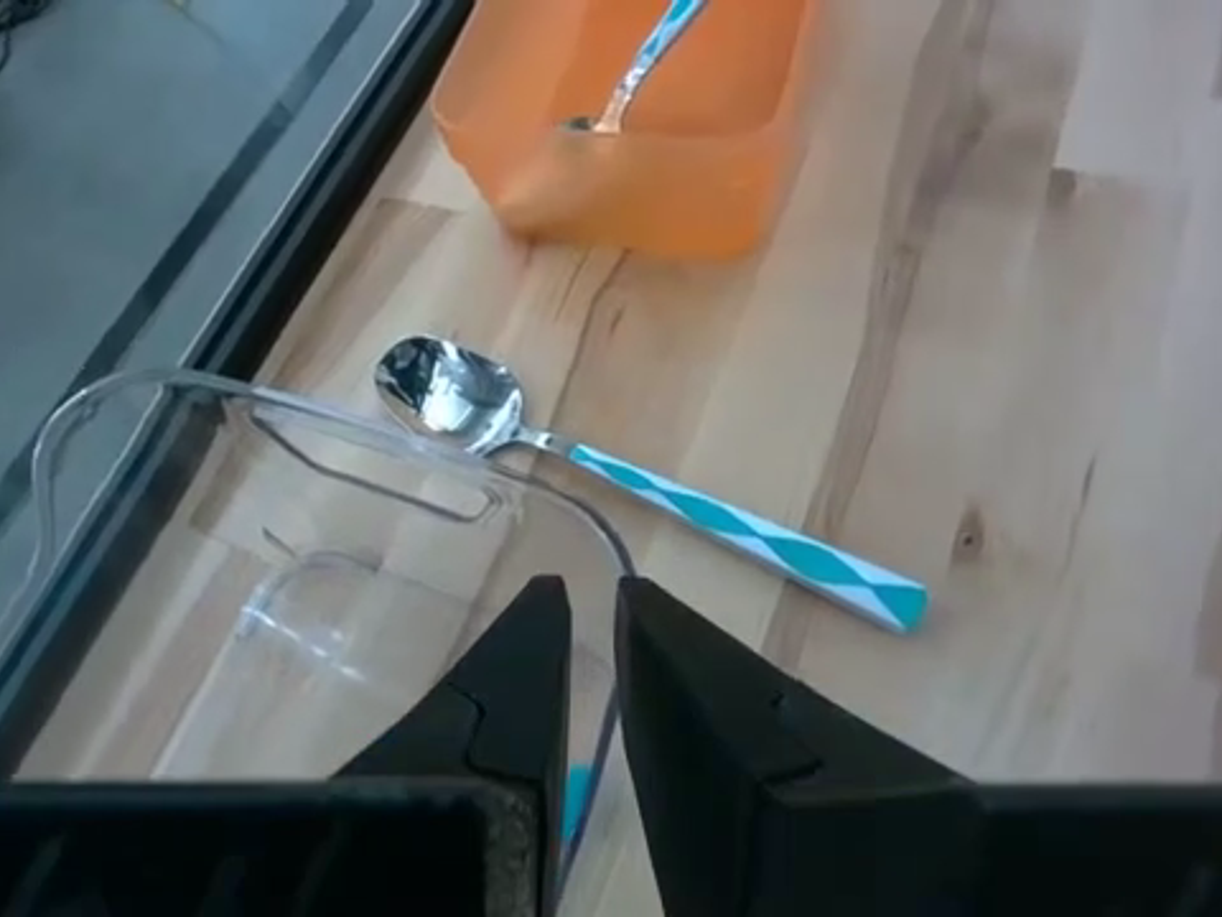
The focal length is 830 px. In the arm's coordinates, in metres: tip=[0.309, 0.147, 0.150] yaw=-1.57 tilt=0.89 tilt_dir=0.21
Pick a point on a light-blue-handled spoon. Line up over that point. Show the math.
Light-blue-handled spoon: pixel (650, 485)
Where the gripper would land: (682, 787)
Offset right in the picture ~ -0.001 m
Offset up in the picture ~ 0.091 m
Picture right, in the arm's axes = (cos(yaw), sin(yaw)) = (cos(-1.57), sin(-1.57)) = (0.001, -1.000)
Picture up, in the arm's axes = (-sin(yaw), cos(yaw)) = (1.000, 0.001)
Move = offset right * picture right + offset up * picture up = -0.001 * (0.001, -1.000) + 0.091 * (1.000, 0.001) = (0.091, 0.001) m
Goal = tip + move = (0.309, 0.147) + (0.091, 0.001) = (0.400, 0.148) m
Length of the move = sqrt(0.091**2 + 0.001**2) = 0.091 m
Lined up before moving (within 0.02 m)? 0.091 >= 0.02, so no
